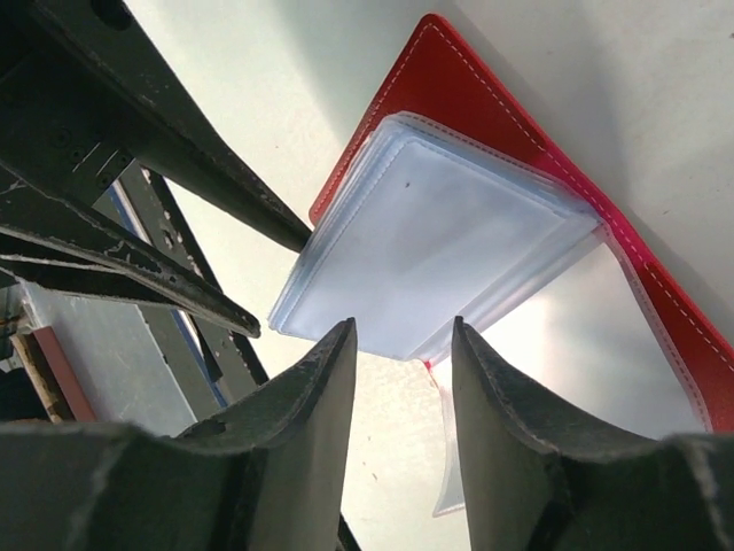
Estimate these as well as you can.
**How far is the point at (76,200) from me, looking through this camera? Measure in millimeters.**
The camera is 127 mm from the point at (76,200).

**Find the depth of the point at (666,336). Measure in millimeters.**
Its depth is about 136 mm.

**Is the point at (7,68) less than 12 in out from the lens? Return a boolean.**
true

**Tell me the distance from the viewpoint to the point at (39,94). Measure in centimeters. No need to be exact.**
About 14 cm.

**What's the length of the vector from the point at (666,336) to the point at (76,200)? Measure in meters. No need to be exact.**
I get 0.16 m.

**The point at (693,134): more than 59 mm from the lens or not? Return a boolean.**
true

